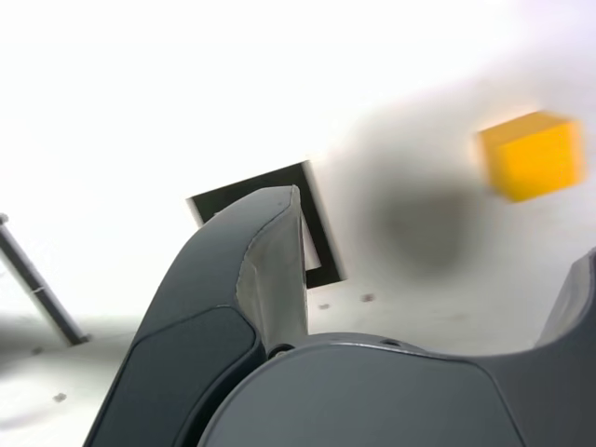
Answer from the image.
Do you think the spot at pixel column 324, row 51 or the spot at pixel column 357, row 318 is closer to the camera? spot at pixel column 324, row 51
Compute the depth of the spot at pixel column 101, row 229 in camera coordinates. Use centimetres. Just the number. 30.5
Compute the depth of the spot at pixel column 23, row 363 in camera coordinates. Use centimetres. Just the number. 38.0
What margin of depth does the spot at pixel column 13, row 293 have over the spot at pixel column 569, row 68? Use centimetres. Just the number. 11.5
